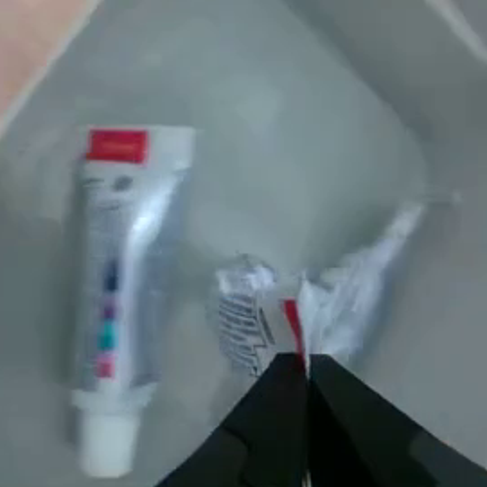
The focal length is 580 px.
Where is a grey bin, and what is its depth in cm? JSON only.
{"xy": [362, 94], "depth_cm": 20.7}
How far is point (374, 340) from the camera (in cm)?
19.9
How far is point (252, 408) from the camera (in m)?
0.079
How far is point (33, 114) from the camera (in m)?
0.167
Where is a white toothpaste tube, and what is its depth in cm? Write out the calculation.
Position in the image: (137, 157)
Opposite edges: (89, 476), (142, 127)
Span in pixels = sqrt((142 - 89)^2 + (476 - 127)^2) = 353 px
Physical span: about 10.1 cm
Depth = focal length * physical span / span in pixels = 580 * 10.1 / 353 = 16.6 cm
